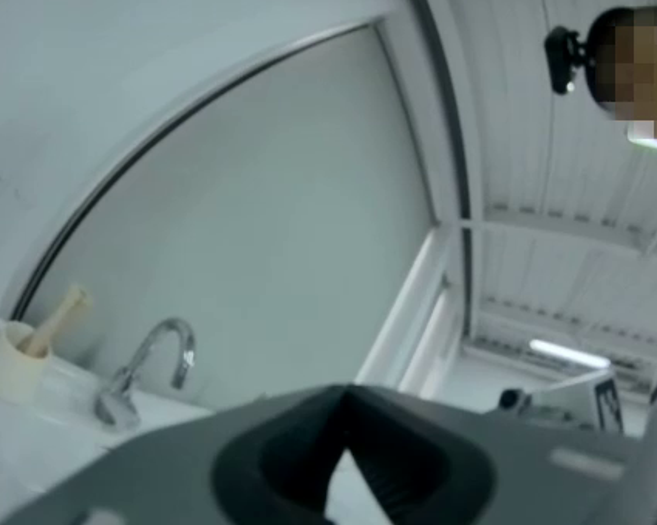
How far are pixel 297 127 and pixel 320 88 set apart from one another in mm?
209

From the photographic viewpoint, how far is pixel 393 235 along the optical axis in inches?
54.31

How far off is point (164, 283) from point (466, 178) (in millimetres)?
2077

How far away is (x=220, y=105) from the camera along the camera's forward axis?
533 millimetres

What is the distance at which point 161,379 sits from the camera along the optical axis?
53.0 centimetres

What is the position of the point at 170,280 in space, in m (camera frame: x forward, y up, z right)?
(0.532, -0.042, -0.399)

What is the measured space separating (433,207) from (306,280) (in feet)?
4.513

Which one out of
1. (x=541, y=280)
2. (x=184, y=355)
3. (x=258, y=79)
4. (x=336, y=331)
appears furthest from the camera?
(x=541, y=280)

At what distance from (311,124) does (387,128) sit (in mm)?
557

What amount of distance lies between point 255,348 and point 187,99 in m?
0.757

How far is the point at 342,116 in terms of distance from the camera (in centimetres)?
87.3

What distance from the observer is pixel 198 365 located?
0.614 metres

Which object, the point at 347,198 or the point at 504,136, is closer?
the point at 347,198

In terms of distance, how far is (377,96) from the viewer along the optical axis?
1021mm

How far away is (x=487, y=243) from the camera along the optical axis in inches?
81.45

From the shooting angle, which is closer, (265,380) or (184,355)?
(184,355)

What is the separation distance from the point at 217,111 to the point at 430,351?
250.5cm

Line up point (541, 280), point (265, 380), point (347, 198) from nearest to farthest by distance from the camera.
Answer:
point (265, 380)
point (347, 198)
point (541, 280)

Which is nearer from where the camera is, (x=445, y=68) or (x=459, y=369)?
(x=445, y=68)

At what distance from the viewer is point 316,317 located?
978 mm

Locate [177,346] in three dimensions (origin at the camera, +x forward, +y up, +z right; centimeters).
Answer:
(56.1, -22.7, -41.8)

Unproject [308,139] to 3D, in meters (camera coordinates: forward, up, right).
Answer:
(0.776, 0.436, -0.074)

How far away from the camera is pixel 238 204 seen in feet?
2.099
